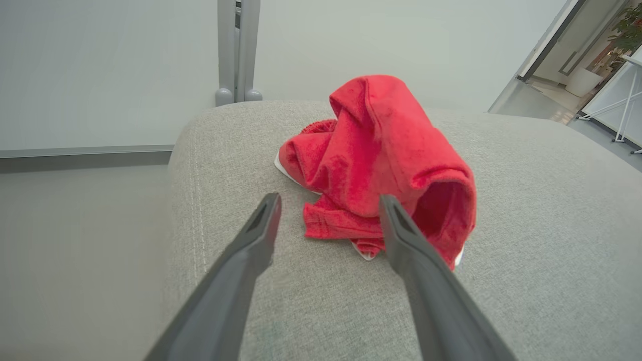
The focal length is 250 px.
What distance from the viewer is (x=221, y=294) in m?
0.07

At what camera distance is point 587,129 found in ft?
8.58

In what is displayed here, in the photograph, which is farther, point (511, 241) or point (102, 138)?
point (102, 138)

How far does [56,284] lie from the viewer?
1.334ft

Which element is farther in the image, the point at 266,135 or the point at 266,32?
the point at 266,32

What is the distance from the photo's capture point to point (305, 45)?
57.1 centimetres

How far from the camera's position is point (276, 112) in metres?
0.33

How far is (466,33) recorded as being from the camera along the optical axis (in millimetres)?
696

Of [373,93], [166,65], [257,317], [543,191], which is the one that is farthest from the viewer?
[166,65]

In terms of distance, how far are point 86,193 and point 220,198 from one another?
1.757 feet

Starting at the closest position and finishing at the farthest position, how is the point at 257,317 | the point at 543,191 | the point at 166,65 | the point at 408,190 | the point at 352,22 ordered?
the point at 408,190, the point at 257,317, the point at 543,191, the point at 166,65, the point at 352,22

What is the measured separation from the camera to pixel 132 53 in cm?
46.0

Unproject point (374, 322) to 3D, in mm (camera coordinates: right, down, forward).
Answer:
(36, 95, 163)

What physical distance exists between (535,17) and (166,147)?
45.34 inches

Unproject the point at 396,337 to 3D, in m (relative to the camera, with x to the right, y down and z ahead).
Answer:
(0.050, 0.102, 0.159)

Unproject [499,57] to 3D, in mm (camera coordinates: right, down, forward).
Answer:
(598, -411, 806)

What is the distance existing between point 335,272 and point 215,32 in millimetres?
528

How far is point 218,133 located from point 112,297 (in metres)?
0.38

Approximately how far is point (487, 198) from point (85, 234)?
701mm

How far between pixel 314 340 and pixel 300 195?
115mm

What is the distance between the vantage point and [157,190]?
1.946 ft

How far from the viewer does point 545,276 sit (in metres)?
0.22
